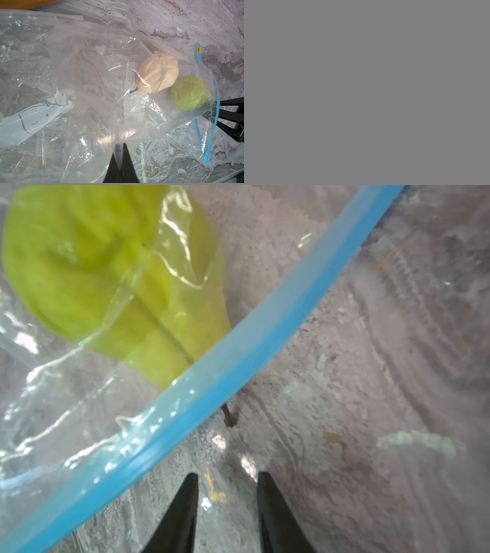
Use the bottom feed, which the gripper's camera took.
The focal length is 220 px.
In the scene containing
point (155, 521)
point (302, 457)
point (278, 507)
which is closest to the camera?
point (278, 507)

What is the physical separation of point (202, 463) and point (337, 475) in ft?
0.209

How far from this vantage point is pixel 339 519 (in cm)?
9.4

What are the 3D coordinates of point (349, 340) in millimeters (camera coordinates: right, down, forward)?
(42, -11, 92)

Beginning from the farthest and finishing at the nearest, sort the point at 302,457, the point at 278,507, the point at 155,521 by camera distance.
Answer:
the point at 155,521 > the point at 302,457 > the point at 278,507

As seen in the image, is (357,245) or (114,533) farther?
(114,533)

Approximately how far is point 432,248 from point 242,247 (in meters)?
0.073

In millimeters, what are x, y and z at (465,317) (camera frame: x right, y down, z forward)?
(75, -17, 81)

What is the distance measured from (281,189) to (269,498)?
0.399 feet

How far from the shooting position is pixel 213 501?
0.112 m

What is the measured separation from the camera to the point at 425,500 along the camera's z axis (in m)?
0.085

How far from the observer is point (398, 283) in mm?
86

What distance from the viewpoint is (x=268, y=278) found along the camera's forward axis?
10.2cm

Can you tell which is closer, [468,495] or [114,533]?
[468,495]

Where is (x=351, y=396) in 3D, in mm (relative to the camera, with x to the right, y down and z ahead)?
(42, 10, 92)

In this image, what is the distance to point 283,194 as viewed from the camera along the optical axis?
9.9cm

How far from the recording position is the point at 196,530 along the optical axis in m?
0.115

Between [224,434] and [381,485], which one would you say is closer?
[381,485]

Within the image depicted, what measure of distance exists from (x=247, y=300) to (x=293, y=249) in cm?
2.9

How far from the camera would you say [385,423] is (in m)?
0.089

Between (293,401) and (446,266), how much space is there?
0.230 ft

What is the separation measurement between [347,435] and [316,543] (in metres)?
0.045

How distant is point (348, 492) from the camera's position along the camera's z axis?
0.304ft
